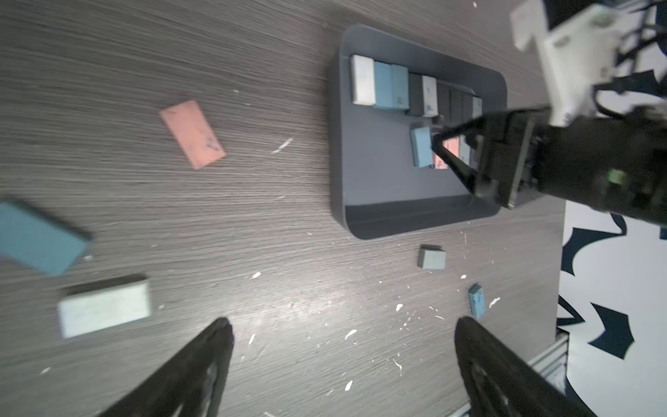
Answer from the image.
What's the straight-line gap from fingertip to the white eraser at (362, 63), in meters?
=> About 0.239 meters.
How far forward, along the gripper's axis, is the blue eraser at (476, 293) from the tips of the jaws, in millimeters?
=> Looks like 211 millimeters.
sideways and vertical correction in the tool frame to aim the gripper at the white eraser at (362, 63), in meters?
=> It's 0.024 meters right and 0.098 meters up.
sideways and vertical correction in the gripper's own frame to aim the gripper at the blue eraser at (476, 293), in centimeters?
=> The gripper should go 22.2 centimeters right and 20.8 centimeters down.
